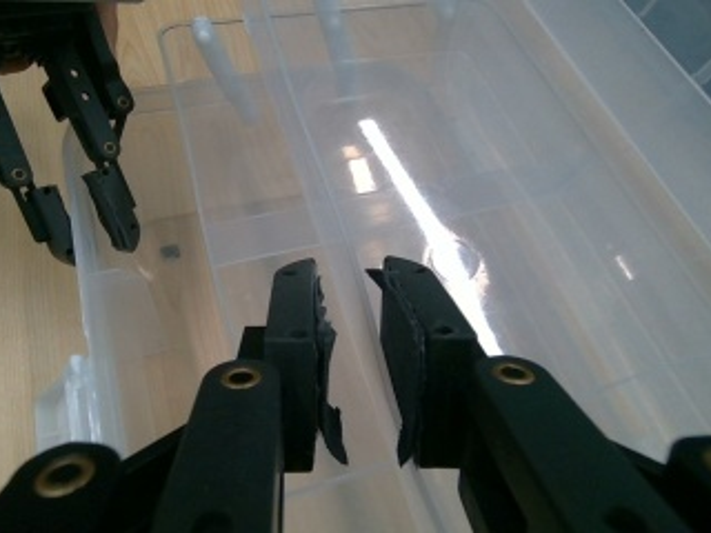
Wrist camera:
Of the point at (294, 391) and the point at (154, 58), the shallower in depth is the point at (294, 391).
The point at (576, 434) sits 0.060 metres from the camera.
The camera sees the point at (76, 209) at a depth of 0.196 metres.
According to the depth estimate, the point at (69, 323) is 0.267 metres from the camera.
